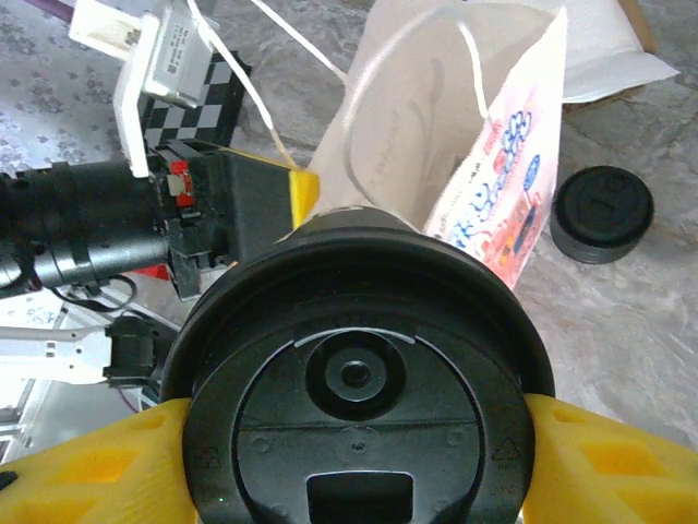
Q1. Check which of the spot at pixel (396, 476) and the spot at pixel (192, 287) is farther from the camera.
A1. The spot at pixel (192, 287)

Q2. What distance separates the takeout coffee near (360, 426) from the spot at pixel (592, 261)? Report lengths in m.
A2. 0.449 m

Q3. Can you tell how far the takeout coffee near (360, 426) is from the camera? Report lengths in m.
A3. 0.080 m

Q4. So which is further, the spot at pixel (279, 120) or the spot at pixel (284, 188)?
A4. The spot at pixel (279, 120)

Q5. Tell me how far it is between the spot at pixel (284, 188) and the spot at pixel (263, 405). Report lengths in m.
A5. 0.165 m

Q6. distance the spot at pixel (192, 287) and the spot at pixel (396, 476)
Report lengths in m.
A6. 0.150 m

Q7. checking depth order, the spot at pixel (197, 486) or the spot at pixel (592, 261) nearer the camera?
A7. The spot at pixel (197, 486)

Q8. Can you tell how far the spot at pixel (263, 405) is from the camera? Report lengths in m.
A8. 0.079 m

